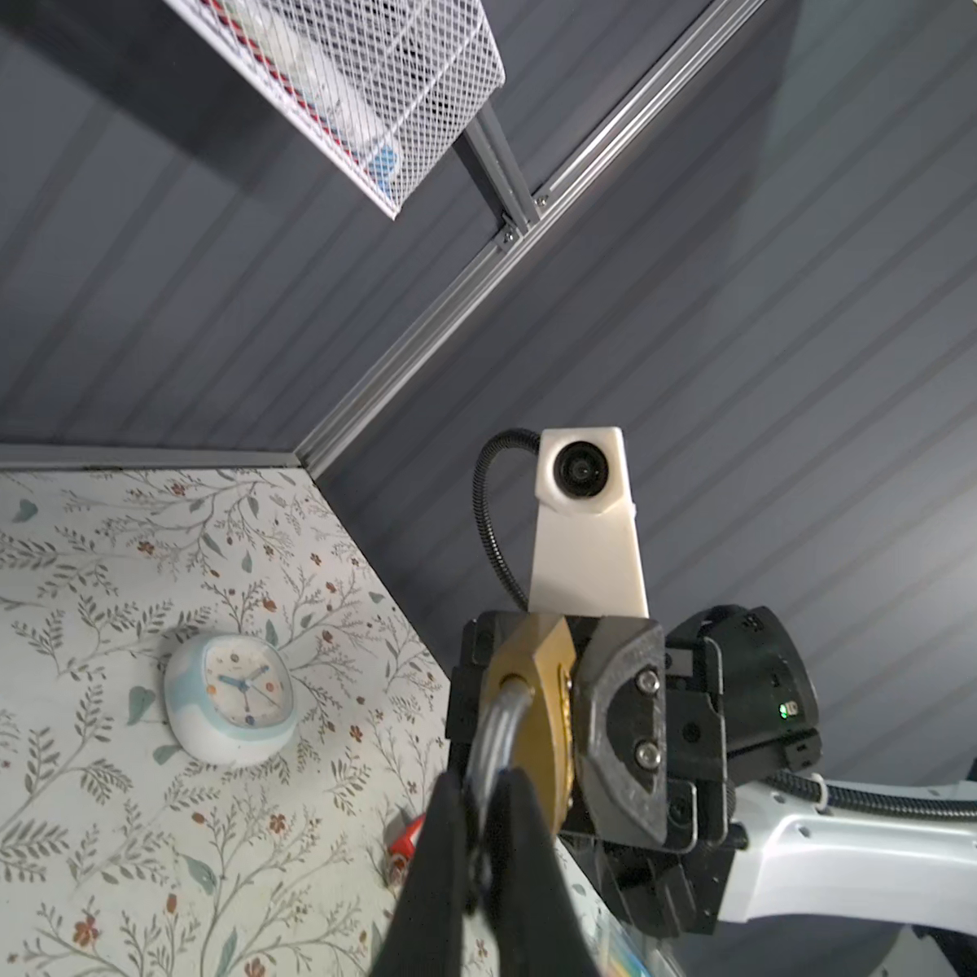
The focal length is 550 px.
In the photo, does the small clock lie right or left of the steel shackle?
left
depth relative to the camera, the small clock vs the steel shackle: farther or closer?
farther
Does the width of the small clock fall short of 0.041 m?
no
